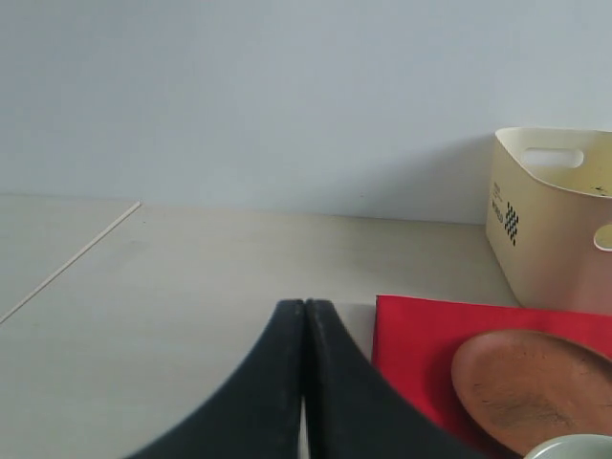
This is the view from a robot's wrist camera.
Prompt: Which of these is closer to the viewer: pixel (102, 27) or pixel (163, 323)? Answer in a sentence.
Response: Between pixel (102, 27) and pixel (163, 323), the one that comes first in depth is pixel (163, 323).

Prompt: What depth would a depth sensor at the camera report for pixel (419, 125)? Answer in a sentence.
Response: Pixel (419, 125) has a depth from the camera of 0.646 meters.

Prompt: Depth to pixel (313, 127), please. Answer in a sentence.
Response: Seen from the camera, pixel (313, 127) lies at a depth of 0.670 meters.

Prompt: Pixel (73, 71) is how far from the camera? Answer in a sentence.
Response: Along the camera's viewing axis, pixel (73, 71) is 0.683 meters out.

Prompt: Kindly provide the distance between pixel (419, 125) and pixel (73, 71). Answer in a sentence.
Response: distance from pixel (419, 125) to pixel (73, 71) is roughly 0.498 meters

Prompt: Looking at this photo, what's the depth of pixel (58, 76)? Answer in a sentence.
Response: Pixel (58, 76) has a depth from the camera of 0.689 meters.

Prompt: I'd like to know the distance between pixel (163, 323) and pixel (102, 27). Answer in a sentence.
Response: The vector from pixel (163, 323) to pixel (102, 27) has a length of 0.424 meters.

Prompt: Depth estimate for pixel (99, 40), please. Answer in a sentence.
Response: Pixel (99, 40) appears at a camera distance of 0.659 meters.

